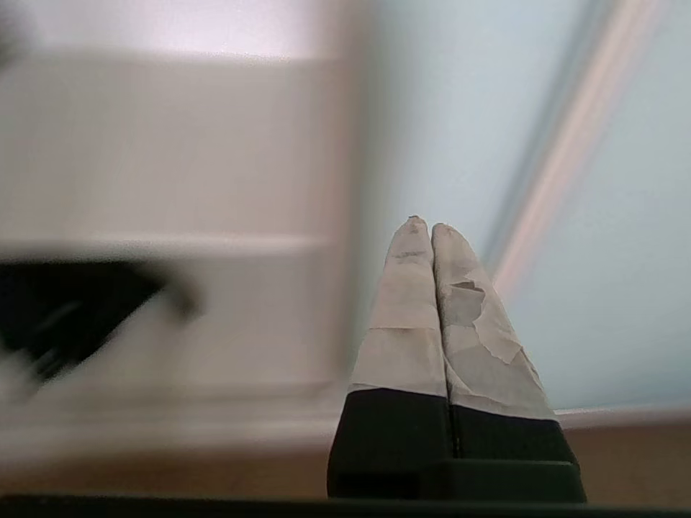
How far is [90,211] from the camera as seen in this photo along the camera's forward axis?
645 mm

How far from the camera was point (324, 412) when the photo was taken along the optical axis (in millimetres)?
961

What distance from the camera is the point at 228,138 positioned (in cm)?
76.0

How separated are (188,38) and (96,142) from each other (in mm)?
232

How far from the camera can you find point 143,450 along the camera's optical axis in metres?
0.909

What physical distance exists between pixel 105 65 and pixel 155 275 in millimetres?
485

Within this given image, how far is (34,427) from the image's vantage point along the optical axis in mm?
933

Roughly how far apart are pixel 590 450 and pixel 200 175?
0.981 m

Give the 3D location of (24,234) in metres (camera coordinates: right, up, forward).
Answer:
(-0.404, 0.031, 0.617)

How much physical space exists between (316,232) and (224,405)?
1.700 feet

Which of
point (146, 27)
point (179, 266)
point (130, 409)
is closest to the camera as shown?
point (146, 27)

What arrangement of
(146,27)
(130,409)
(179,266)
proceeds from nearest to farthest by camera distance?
(146,27), (130,409), (179,266)

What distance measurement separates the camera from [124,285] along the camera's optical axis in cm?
107.7

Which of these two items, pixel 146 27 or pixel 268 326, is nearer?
pixel 146 27

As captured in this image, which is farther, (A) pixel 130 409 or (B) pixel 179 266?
(B) pixel 179 266

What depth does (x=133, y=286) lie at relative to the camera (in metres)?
1.081

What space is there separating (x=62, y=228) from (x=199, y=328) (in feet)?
1.616

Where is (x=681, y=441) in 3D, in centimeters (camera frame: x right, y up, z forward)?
(77.9, -42.4, 99.8)

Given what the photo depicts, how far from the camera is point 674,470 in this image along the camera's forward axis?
957 mm

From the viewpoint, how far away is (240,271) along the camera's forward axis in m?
1.180

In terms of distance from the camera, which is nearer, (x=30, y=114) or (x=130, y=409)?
(x=30, y=114)

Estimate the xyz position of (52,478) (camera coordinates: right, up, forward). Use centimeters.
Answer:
(-55.4, -41.7, 92.2)

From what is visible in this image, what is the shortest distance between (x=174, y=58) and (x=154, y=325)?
57.5 cm
